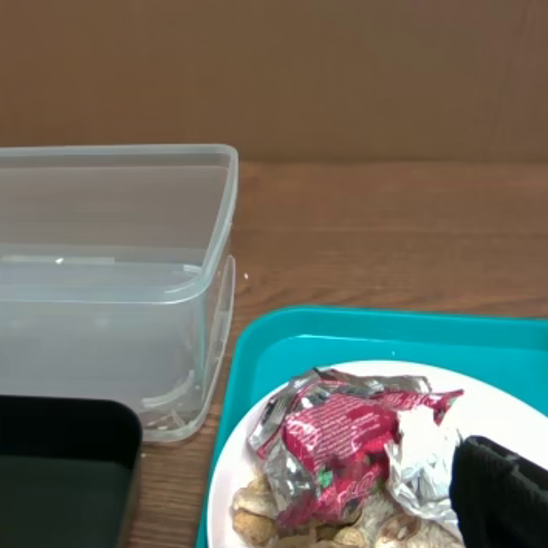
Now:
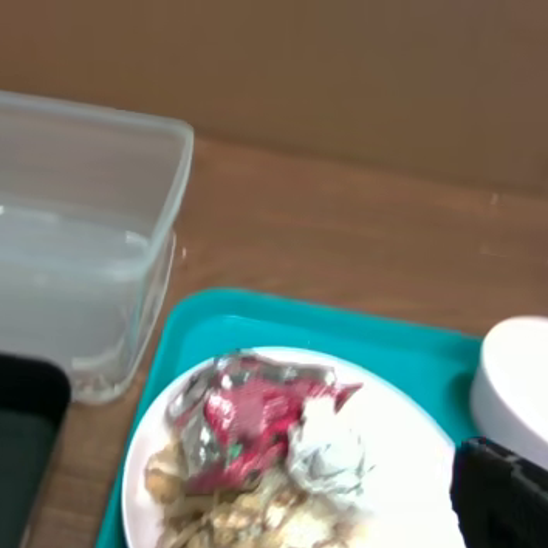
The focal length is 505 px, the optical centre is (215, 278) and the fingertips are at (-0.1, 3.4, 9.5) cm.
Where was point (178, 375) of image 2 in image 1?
[254, 403]
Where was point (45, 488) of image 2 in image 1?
[126, 538]
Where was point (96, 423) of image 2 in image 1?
[174, 464]
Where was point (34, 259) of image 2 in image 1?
[88, 297]
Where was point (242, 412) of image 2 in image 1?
[327, 435]
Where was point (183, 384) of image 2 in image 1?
[260, 412]
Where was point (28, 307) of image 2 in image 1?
[89, 349]
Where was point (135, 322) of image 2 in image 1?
[201, 352]
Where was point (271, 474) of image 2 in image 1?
[373, 503]
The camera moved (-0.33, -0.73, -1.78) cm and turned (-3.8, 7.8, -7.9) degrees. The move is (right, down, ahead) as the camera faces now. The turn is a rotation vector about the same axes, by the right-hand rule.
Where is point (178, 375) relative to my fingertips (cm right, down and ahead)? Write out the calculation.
Same point in image 1: (254, 403)
Lens distortion: small
Corrected for the turn = (254, 403) rotated by (3.8, -7.8, 7.9) degrees = (170, 368)
Shift in x = 170 - 178 = -8 px, too small to triangulate
Depth by eye ≈ 32.5 cm
Right of the camera = (x - centre x) · depth / focal length = (178 - 215) · 32.5 / 505 = -2.4 cm
Down from the camera = (y - centre y) · depth / focal length = (375 - 278) · 32.5 / 505 = 6.2 cm
From the fingertips = (right, down, depth) - fingertips = (-2.4, 6.2, 32.5) - (-0.1, 3.4, 9.5) = (-2.3, 2.8, 23.0) cm
Between the fingers? no
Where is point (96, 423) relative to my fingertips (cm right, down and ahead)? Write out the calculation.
Same point in image 1: (174, 464)
Lens distortion: small
Corrected for the turn = (174, 464) rotated by (3.8, -7.8, 7.9) degrees = (82, 419)
Shift in x = 82 - 96 = -14 px
Pixels from centre = 82 - 215 = -133 px
Depth = (focal length · move right - pixels from centre · move ahead) / shift = (505 · (-0.33) - (-133) · (-1.78)) / (-14) = (-166.65 - 236.74) / (-14) = -403.39 / (-14) = 28.8 cm
Right of the camera = (x - centre x) · depth / focal length = (96 - 215) · 28.8 / 505 = -6.8 cm
Down from the camera = (y - centre y) · depth / focal length = (423 - 278) · 28.8 / 505 = 8.3 cm
From the fingertips = (right, down, depth) - fingertips = (-6.8, 8.3, 28.8) - (-0.1, 3.4, 9.5) = (-6.7, 4.9, 19.3) cm
Between the fingers? no
